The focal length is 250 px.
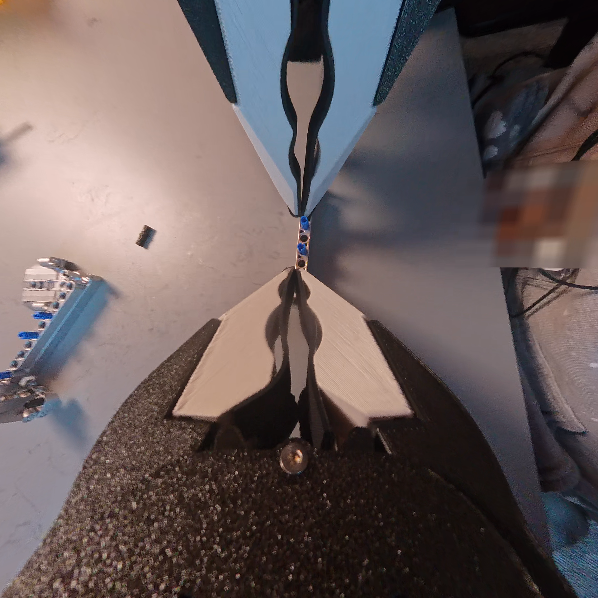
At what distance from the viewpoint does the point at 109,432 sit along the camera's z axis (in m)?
0.065

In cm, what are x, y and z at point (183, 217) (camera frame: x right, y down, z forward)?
(-8.5, -6.0, 18.4)

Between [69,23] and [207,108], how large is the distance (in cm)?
15.8

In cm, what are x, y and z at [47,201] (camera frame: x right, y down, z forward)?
(-20.0, -7.7, 19.9)

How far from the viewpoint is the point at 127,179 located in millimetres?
193

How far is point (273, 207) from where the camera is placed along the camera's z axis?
0.177 meters

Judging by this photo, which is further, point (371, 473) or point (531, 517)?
point (531, 517)

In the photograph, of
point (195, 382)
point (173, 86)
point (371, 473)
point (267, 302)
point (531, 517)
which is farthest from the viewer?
point (173, 86)

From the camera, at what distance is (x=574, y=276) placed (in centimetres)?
12.8

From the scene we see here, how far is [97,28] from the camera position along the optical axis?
0.211 m

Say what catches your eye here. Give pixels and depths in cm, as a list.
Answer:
- table [162,129]: 19.4 cm

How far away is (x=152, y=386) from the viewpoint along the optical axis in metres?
0.071

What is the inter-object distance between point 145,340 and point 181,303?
0.036 m

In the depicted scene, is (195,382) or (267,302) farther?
(267,302)

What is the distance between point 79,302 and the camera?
0.181 meters

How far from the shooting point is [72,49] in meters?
0.212

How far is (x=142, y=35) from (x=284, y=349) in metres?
0.279

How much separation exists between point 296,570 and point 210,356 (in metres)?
0.056
